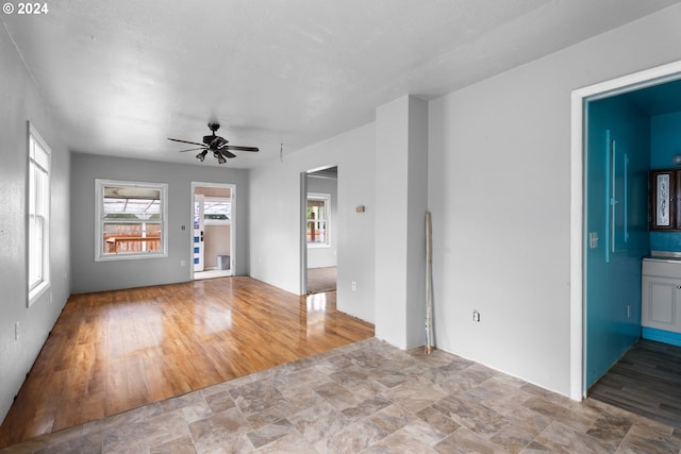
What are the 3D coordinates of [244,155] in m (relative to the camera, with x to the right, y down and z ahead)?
(-1.79, -1.33, 6.14)

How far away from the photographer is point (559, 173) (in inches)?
96.4

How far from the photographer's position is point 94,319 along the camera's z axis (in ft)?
14.5

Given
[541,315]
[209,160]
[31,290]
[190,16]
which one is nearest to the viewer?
[190,16]

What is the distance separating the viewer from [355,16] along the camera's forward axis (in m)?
2.05

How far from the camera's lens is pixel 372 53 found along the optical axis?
2.50m

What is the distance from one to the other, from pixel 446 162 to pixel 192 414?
9.75 ft

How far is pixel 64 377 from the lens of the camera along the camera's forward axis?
8.98 feet

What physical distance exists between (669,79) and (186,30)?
3.08m

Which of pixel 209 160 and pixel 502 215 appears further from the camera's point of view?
pixel 209 160

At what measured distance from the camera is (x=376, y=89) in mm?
3174

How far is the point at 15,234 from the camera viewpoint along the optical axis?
95.7 inches

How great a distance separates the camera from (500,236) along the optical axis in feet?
9.26

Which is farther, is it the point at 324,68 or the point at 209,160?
the point at 209,160

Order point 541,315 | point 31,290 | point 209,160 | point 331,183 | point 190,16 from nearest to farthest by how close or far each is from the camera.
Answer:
point 190,16
point 541,315
point 31,290
point 209,160
point 331,183

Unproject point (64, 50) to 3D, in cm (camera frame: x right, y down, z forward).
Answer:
(-205, -131, 244)

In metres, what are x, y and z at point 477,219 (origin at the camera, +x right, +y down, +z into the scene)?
(1.24, -0.07, 3.00)

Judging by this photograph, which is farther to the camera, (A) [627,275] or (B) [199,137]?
(B) [199,137]

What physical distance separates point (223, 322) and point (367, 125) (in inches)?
124

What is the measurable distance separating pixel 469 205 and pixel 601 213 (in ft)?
3.26

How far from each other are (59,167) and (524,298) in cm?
591

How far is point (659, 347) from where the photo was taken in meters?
3.34

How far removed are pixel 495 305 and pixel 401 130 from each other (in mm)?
1878
